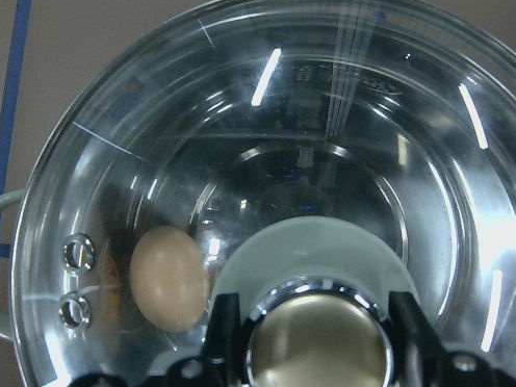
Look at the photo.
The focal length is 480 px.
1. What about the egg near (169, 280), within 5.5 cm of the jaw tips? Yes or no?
No
